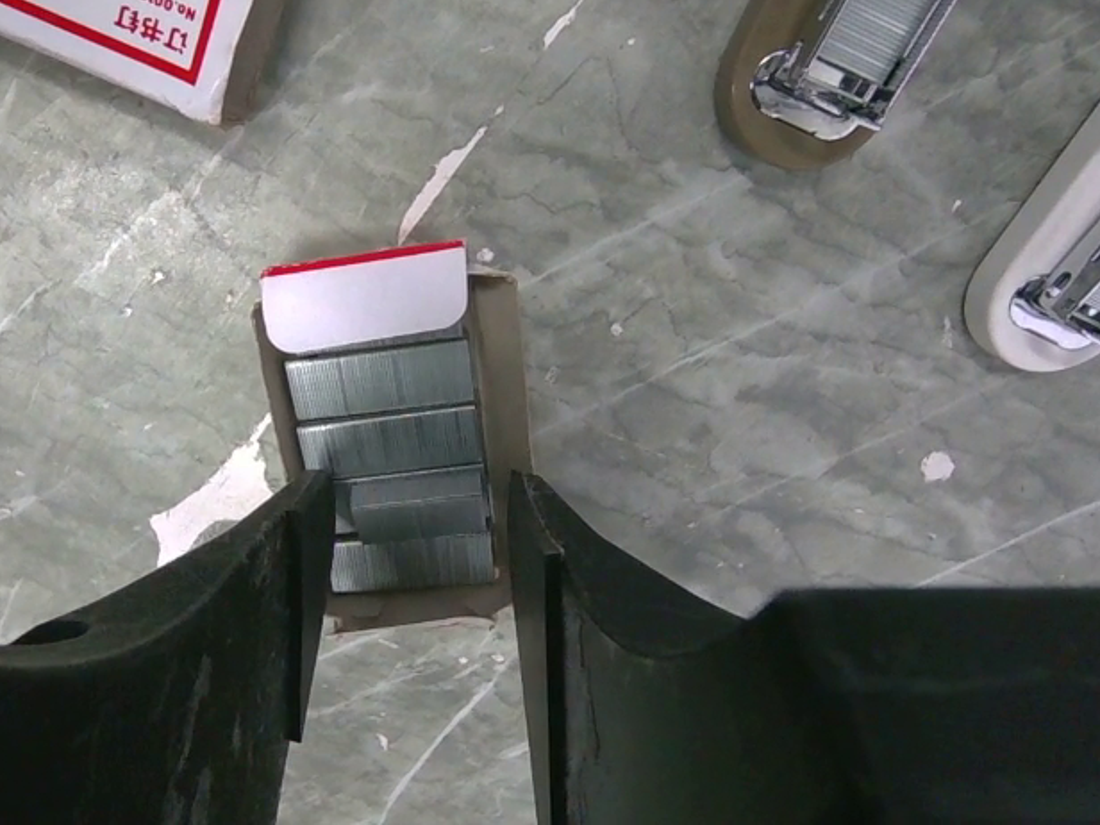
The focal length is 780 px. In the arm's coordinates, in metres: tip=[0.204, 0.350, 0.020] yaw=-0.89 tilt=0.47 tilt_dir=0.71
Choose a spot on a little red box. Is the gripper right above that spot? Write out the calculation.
Little red box: at (165, 29)
Where the gripper would land: (419, 489)
Error right in the picture ~ -0.035 m
Error up in the picture ~ 0.080 m
Picture right, in the arm's axes = (cos(yaw), sin(yaw)) = (cos(-0.89), sin(-0.89)) = (0.629, -0.777)
Picture up, in the arm's axes = (-sin(yaw), cos(yaw)) = (0.777, 0.629)
Move = error right * picture right + error up * picture up = -0.035 * (0.629, -0.777) + 0.080 * (0.777, 0.629) = (0.040, 0.078) m
Target = tip + move = (0.204, 0.350) + (0.040, 0.078) = (0.244, 0.428) m
Length of the move = sqrt(0.040**2 + 0.078**2) = 0.088 m
Lined up (within 0.02 m)? 0.088 >= 0.02, so no
